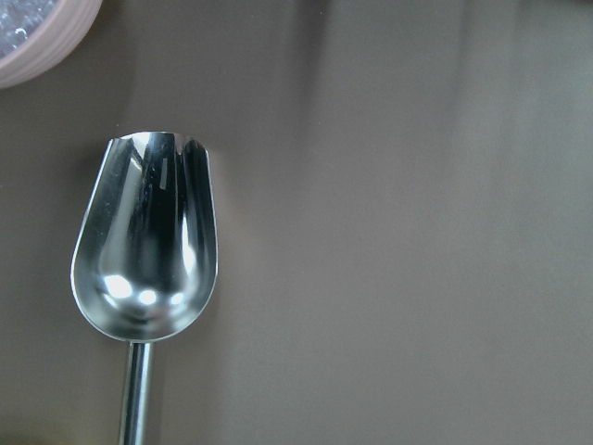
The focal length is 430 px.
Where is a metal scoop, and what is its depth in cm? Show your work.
Pixel: (143, 275)
Endpoints: (72, 268), (205, 304)
Apparent size = √((205 − 72)² + (304 − 268)²) = 138 px
Physical size ≈ 9.2 cm
Depth = focal length × physical size / apparent size = 430 × 9.2 / 138 = 28.7 cm
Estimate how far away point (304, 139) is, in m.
0.321
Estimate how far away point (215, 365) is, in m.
0.332
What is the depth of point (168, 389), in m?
0.333
